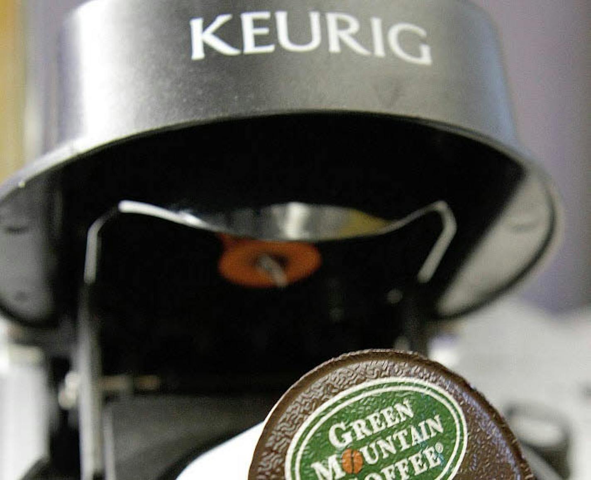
How far away from the viewer does the orange rubber gasket sit (m)?
0.30 m
